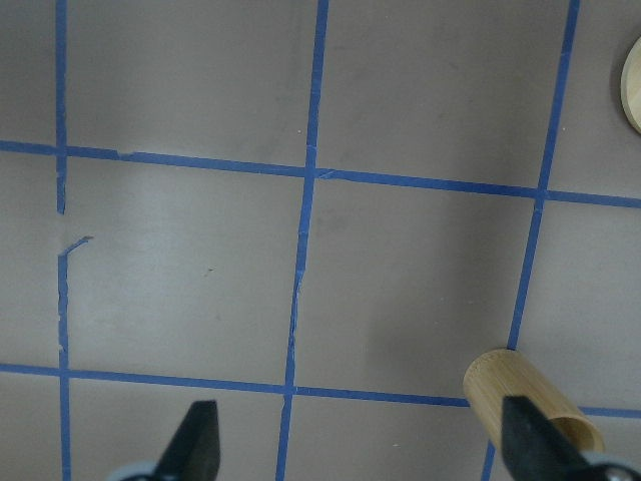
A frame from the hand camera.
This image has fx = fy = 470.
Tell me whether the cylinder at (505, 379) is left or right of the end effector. right
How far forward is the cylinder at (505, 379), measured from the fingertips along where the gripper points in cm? 28.5
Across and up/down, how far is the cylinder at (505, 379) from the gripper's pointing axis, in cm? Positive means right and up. (16.6, -11.0)
